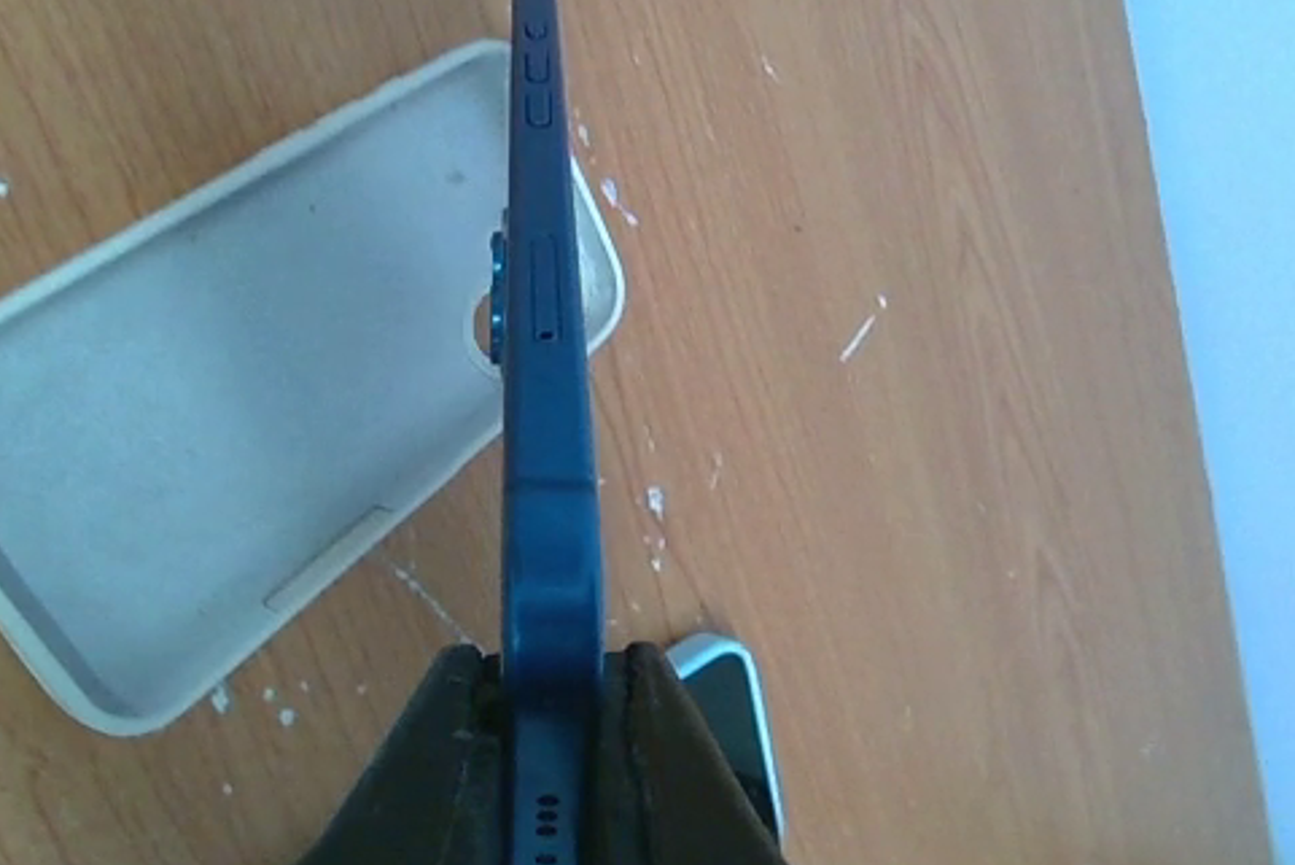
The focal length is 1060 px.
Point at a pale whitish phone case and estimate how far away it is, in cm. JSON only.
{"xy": [149, 448], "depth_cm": 18.9}
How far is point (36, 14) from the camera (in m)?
0.181
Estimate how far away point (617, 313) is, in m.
0.253
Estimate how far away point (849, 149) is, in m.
0.343
